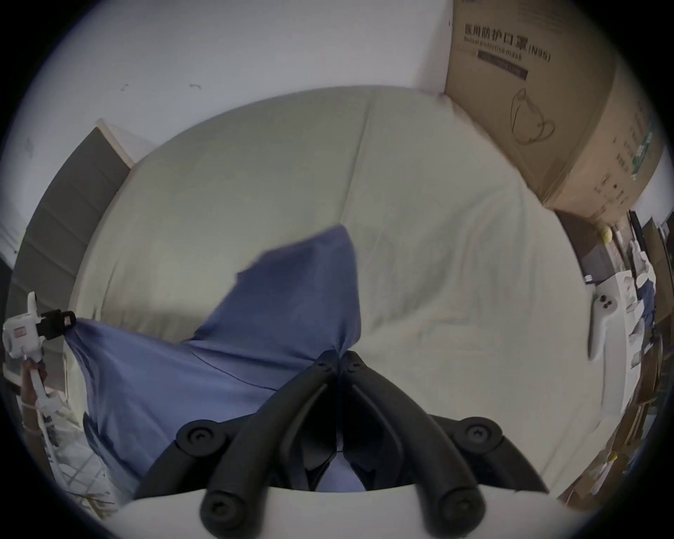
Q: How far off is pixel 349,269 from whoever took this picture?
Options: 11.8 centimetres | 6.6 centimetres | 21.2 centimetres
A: 21.2 centimetres
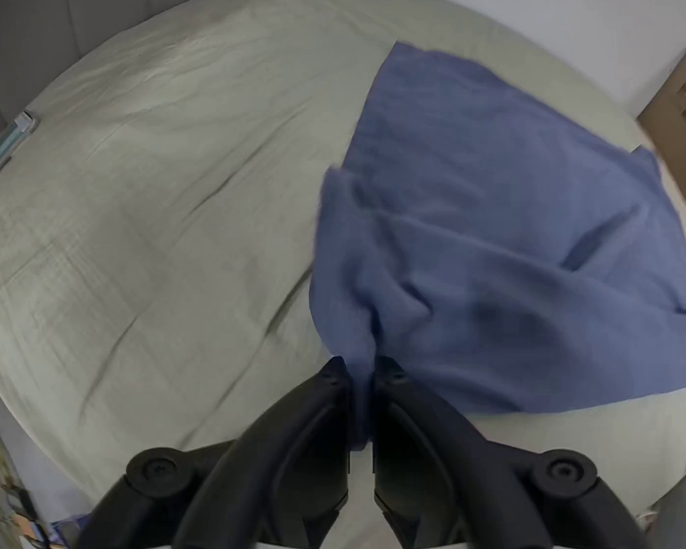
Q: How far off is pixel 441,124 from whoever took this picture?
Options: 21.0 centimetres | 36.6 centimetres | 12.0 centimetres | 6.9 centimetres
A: 21.0 centimetres
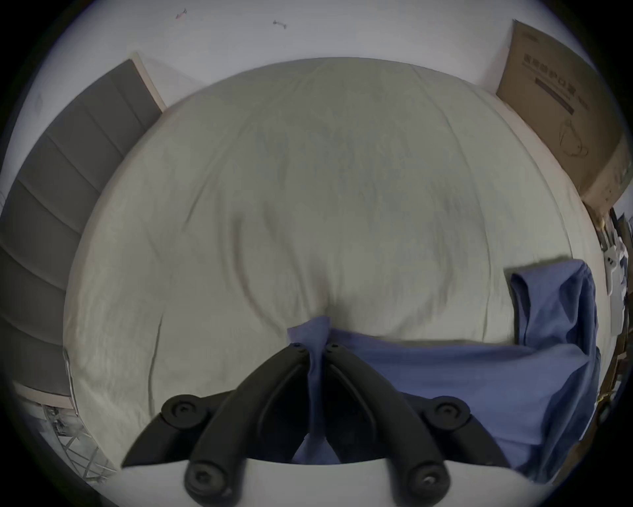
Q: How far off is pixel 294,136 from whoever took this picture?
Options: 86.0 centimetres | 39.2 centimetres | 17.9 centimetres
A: 17.9 centimetres
